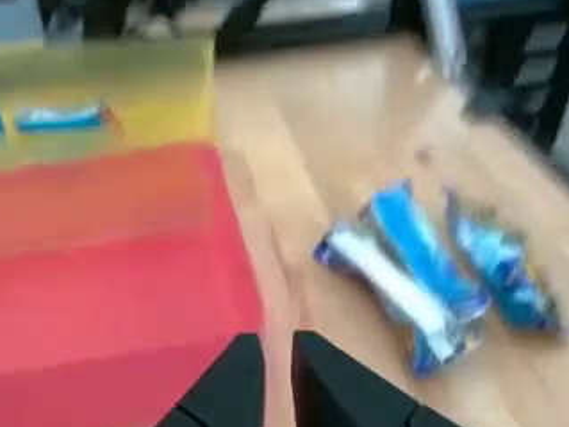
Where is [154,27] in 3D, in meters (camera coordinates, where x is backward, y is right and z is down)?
(-0.683, -0.155, -0.219)

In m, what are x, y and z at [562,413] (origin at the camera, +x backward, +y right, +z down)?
(-0.310, 0.143, 0.104)

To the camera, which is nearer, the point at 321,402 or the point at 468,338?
the point at 321,402

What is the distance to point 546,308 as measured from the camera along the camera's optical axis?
0.343 metres

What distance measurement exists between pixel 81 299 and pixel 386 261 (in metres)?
0.201

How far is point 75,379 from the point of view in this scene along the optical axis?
0.257 m

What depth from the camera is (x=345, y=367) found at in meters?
0.089

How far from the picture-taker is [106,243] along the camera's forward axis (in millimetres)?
420

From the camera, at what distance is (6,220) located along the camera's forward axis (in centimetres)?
39.6

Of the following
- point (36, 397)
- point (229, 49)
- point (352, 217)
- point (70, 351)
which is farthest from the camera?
point (229, 49)

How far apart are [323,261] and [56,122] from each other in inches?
11.07

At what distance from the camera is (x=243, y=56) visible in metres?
0.703

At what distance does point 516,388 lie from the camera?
32.2 centimetres

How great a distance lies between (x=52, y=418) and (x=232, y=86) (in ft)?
1.447

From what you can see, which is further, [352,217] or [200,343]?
[352,217]

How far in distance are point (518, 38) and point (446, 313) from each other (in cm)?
53.2

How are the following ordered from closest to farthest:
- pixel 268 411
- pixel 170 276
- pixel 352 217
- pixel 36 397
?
pixel 36 397, pixel 268 411, pixel 170 276, pixel 352 217

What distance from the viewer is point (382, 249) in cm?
38.5

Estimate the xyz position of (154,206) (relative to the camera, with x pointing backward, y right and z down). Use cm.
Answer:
(-41.8, -9.6, -0.5)

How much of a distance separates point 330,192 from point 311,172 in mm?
34

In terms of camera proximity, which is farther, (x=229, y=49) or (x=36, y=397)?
(x=229, y=49)

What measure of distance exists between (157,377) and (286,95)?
0.404 meters

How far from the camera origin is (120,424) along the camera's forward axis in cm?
29.1
